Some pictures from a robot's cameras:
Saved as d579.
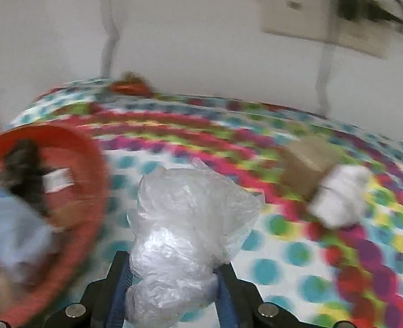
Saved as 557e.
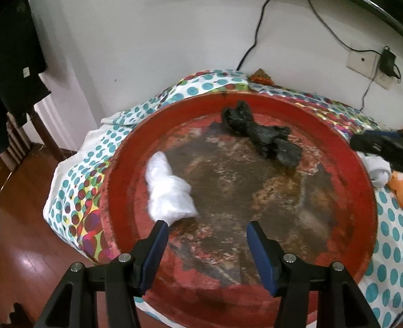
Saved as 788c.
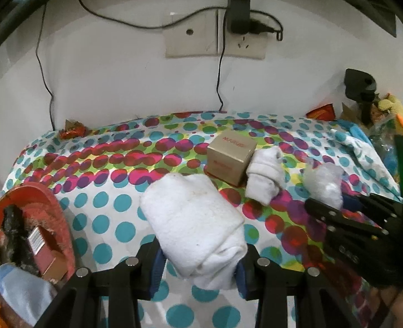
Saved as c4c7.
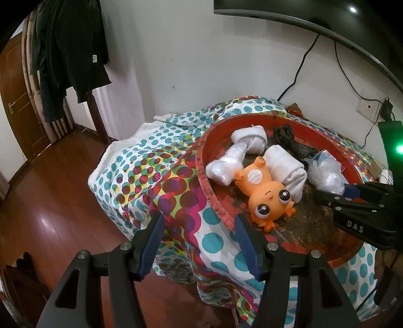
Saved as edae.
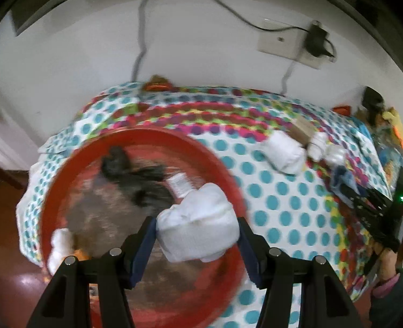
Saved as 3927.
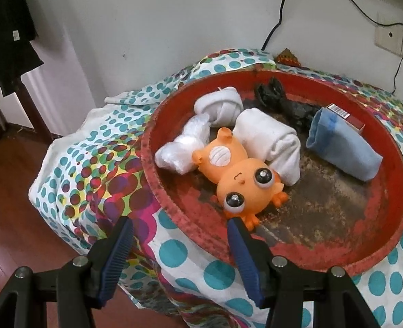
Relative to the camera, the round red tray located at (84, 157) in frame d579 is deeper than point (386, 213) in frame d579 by 6.6cm.
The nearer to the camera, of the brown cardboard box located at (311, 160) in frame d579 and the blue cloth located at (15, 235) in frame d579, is the blue cloth.
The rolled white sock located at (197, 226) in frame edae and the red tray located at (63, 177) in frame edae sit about 26.7cm from each other.
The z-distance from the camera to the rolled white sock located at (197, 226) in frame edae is 9.8cm.
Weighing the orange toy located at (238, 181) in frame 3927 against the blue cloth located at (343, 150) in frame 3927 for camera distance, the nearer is the orange toy.
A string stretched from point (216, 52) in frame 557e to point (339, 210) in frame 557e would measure 44.9cm.
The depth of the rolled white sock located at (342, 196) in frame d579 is 21.7cm.
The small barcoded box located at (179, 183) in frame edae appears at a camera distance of 21.4cm.
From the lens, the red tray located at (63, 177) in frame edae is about 21.5cm away.
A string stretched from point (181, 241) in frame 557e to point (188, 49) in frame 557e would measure 47.3cm.
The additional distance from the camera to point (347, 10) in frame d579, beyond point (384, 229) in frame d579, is 4.5cm.
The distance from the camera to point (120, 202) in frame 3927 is 19.8cm.
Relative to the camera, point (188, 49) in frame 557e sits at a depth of 40.9cm.
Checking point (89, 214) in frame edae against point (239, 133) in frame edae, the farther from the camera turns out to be point (239, 133) in frame edae.
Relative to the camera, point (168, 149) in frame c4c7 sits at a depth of 44.6cm.
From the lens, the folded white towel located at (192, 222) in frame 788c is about 8.6cm away.
